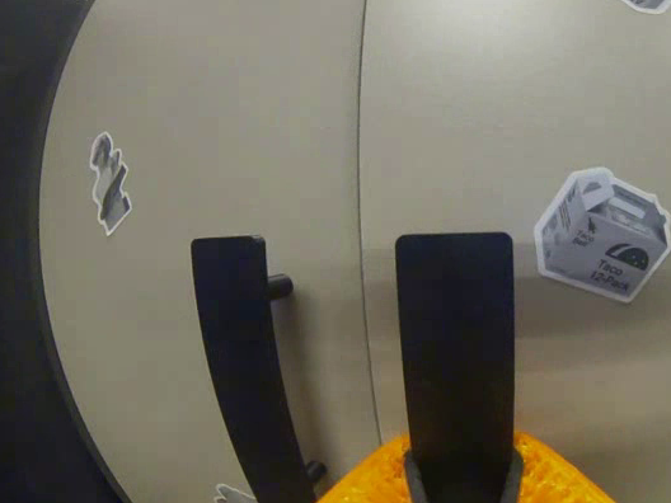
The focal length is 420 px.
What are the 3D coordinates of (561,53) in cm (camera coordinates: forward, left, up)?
(11.4, -7.4, 8.2)

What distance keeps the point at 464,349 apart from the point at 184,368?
141 mm

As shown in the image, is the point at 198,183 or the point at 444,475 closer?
the point at 444,475

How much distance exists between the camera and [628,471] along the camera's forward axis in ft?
0.36

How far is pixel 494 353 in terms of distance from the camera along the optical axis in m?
0.10

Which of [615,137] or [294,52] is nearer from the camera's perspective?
[615,137]

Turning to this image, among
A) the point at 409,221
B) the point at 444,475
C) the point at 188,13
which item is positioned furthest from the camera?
the point at 188,13

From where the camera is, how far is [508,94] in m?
0.12

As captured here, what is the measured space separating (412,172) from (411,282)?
5.4 centimetres

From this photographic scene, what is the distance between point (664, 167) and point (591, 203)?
0.104 ft

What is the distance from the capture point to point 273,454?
4.71 inches

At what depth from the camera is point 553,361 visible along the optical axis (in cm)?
12.3

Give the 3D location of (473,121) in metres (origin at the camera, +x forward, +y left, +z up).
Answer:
(0.129, -0.045, 0.051)

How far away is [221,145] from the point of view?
169mm

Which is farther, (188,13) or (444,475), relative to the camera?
(188,13)

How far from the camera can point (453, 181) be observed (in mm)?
133

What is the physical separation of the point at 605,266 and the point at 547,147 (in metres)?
0.05

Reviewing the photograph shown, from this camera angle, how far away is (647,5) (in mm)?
97

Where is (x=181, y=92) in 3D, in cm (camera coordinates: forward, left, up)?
(17.9, 8.2, 8.5)

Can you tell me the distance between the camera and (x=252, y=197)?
0.536 feet

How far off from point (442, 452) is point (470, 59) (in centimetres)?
14.9

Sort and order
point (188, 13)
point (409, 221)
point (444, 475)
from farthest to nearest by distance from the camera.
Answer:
point (188, 13)
point (409, 221)
point (444, 475)

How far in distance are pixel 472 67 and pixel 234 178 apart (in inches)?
4.11
